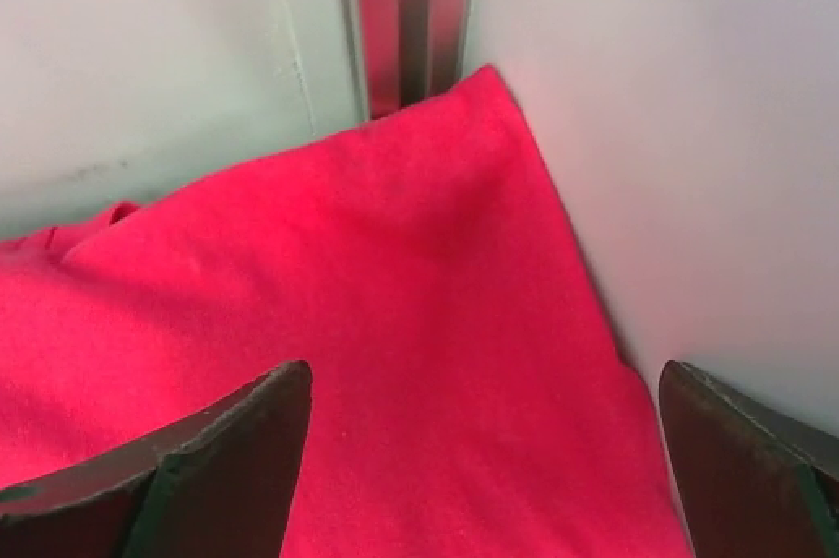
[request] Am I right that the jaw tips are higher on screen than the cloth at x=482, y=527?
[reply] Yes.
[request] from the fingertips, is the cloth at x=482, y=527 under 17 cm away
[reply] Yes.
